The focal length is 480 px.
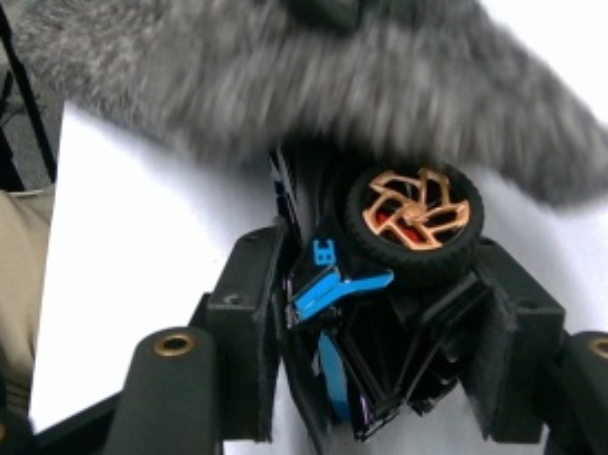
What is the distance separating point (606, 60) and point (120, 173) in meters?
0.19

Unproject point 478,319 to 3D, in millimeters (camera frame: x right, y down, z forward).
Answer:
(27, 14, 75)

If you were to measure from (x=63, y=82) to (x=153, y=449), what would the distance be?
18.2 cm

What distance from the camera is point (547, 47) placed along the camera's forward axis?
0.20 meters

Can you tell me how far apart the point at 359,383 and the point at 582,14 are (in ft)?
0.69

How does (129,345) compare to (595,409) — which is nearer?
(595,409)

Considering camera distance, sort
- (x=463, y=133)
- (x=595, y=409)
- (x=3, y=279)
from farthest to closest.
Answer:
(x=3, y=279) → (x=463, y=133) → (x=595, y=409)

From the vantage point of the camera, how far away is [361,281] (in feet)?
0.23

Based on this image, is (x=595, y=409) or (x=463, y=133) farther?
(x=463, y=133)

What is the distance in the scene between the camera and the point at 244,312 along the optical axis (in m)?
0.07

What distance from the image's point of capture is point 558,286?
0.14 metres

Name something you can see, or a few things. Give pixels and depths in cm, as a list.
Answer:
- toy car (390, 286): 7.2 cm

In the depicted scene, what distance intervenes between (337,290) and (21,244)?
0.27 meters

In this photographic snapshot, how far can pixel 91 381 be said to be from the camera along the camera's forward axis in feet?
0.43

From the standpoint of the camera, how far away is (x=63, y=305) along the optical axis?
144mm

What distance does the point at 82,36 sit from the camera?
0.626 feet

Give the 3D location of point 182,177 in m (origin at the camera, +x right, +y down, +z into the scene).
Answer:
(-0.042, -0.017, 0.169)

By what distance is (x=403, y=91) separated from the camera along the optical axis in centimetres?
8.2
